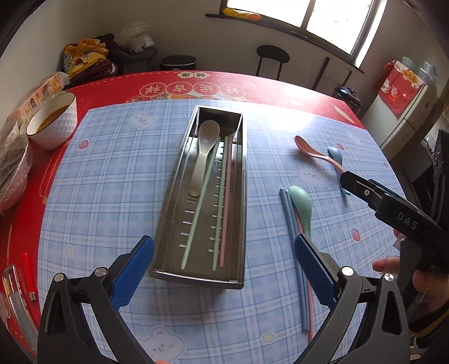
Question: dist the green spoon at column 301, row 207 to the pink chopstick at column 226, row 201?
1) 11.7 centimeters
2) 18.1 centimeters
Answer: 1

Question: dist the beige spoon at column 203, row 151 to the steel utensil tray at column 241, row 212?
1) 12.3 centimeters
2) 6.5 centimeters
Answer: 1

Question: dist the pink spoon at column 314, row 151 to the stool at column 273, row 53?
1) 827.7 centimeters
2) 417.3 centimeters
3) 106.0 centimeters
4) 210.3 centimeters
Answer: 3

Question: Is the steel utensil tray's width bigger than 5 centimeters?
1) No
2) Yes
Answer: 2

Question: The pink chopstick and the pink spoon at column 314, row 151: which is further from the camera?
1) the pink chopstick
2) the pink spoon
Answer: 2

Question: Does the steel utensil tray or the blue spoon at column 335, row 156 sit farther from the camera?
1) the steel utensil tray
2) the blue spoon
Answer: 2

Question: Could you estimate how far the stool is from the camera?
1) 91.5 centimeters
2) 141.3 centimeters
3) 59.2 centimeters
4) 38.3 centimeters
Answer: 1

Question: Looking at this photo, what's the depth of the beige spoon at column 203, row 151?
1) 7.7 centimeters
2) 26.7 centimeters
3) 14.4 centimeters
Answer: 2

